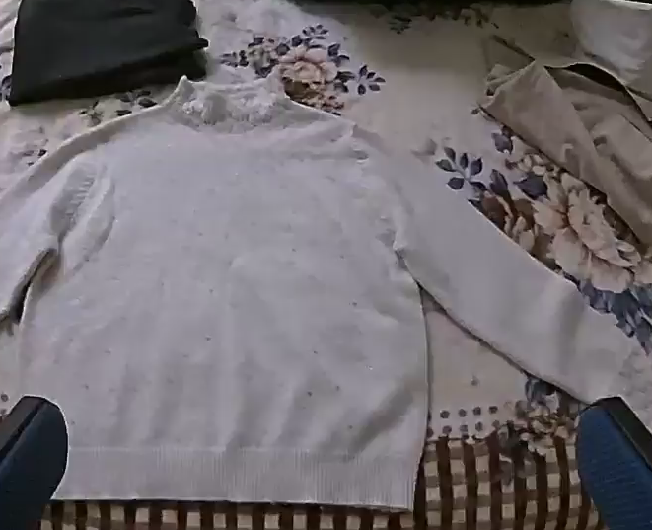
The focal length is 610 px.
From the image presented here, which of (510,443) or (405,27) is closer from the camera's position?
(510,443)

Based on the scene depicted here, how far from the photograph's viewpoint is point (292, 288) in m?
0.683

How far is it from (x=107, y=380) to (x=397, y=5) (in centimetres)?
68.8

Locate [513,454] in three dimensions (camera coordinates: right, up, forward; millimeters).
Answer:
(199, -203, 610)

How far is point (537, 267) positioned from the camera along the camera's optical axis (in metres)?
0.696

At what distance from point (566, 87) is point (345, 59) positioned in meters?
0.320

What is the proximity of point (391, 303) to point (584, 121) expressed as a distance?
37.2cm

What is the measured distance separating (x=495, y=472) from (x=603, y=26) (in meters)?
0.600

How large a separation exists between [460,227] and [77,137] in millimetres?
511

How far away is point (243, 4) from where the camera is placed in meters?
0.881

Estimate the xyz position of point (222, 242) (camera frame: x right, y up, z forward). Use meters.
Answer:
(-0.121, 0.026, 0.708)

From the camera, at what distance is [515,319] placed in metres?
0.668

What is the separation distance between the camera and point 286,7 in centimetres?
88.3

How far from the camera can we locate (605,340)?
0.664 meters

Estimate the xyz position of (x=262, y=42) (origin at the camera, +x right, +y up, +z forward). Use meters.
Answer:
(-0.092, 0.324, 0.853)

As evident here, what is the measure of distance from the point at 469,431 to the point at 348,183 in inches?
12.93

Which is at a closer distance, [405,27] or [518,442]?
[518,442]

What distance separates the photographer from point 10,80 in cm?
80.3

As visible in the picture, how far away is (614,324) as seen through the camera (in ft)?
2.215

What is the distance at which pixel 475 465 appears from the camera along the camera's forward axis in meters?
0.605
